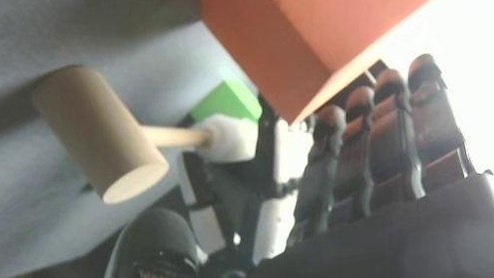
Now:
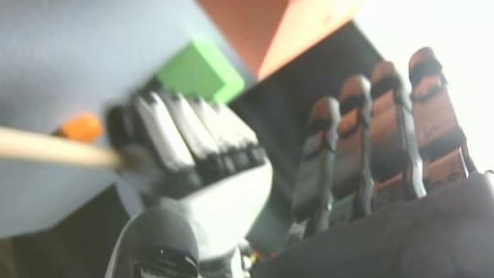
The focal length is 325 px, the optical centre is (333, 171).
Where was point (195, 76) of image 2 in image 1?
[227, 114]
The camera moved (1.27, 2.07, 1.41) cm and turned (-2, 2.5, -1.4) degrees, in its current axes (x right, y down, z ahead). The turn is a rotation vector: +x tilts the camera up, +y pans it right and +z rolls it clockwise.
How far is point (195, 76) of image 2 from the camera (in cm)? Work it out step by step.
Match in image 1: (227, 114)
Lens distortion: small
Without the rotation = (227, 114) rotated by (2, -2.5, 1.4) degrees = (212, 98)
Parallax in y = 98 − 76 = 22 px
Pixels from centre = 98 − 171 = -73 px
Depth = (focal length × move down − pixels from centre × move ahead) / parallax = (325 × 2.07 − (-73) × 1.41) / 22 = (672.75 − (-102.93)) / 22 = 775.68 / 22 = 35.3 cm
